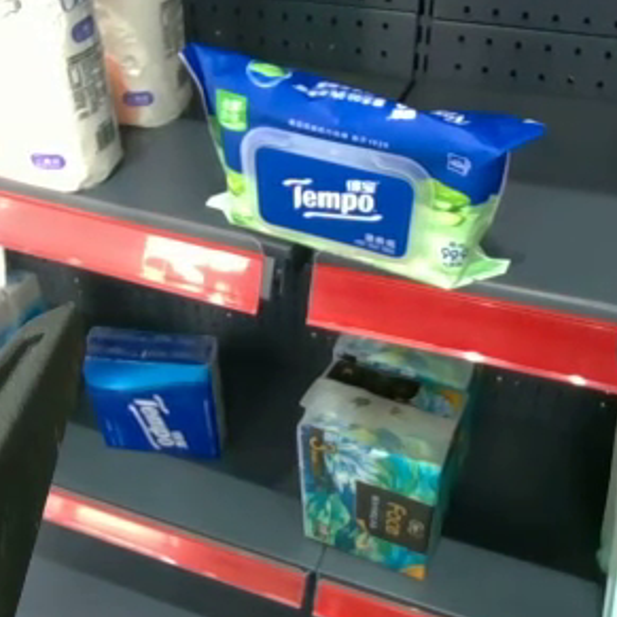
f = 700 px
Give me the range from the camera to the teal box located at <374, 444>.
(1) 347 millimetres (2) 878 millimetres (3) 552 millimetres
3
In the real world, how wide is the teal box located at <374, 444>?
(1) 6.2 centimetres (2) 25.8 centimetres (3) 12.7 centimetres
3
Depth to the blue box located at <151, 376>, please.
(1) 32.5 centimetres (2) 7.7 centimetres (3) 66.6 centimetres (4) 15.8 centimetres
3
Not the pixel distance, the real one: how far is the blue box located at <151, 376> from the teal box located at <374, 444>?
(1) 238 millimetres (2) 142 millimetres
1
